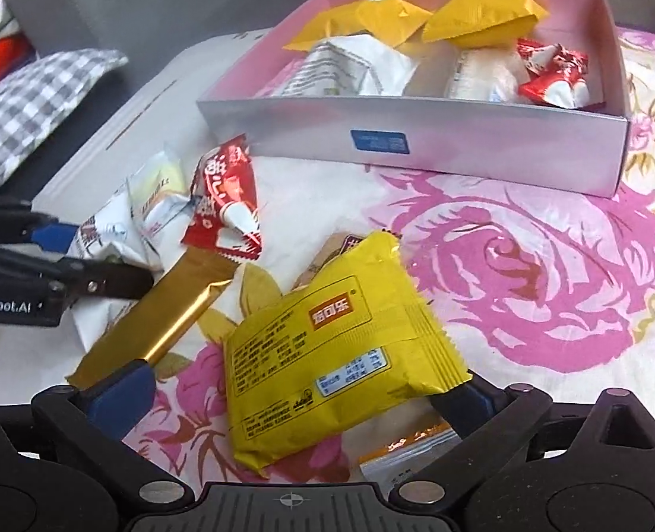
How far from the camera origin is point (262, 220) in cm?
24.8

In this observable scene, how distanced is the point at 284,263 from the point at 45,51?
2.001ft

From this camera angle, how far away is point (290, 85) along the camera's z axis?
0.25 metres

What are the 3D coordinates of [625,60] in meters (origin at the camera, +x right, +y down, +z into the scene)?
(0.230, -0.153, 0.254)

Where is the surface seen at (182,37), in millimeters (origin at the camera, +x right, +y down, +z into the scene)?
(-218, -352, 592)

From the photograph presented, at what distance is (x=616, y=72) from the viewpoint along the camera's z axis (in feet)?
0.60

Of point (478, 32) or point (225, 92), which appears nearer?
point (478, 32)

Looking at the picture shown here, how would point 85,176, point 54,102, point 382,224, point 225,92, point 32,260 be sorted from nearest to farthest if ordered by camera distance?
1. point 32,260
2. point 382,224
3. point 225,92
4. point 85,176
5. point 54,102

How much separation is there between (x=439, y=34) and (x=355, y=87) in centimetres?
6.7

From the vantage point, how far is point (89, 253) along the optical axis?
20.7 cm

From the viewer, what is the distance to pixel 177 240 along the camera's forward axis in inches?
10.13

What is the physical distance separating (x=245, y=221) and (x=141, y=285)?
0.07 meters

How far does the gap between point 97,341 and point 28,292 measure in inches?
2.81

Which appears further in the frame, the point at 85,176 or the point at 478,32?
the point at 85,176

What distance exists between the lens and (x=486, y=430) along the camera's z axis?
76mm

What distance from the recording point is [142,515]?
2.01 inches

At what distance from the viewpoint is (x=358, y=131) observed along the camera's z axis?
0.758ft

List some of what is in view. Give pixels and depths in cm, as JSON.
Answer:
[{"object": "yellow snack packet", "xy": [333, 367], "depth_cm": 13.8}, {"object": "gold bar", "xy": [168, 321], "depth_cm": 21.1}]
